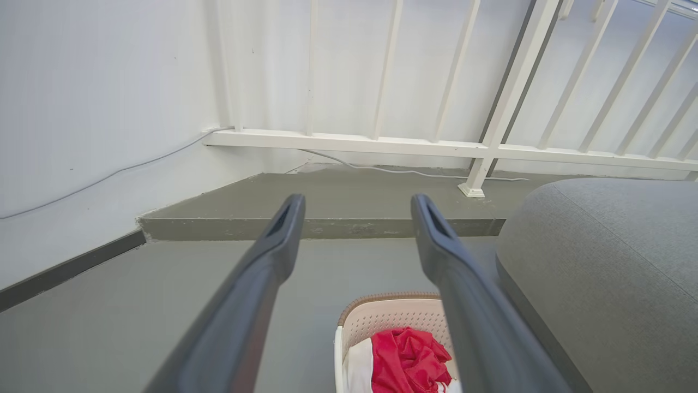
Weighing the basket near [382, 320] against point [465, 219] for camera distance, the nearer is the basket near [382, 320].
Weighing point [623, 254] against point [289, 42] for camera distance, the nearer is point [623, 254].
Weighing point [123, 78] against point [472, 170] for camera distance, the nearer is point [123, 78].
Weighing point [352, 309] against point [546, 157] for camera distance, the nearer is point [352, 309].
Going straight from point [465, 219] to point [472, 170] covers 0.204 m.
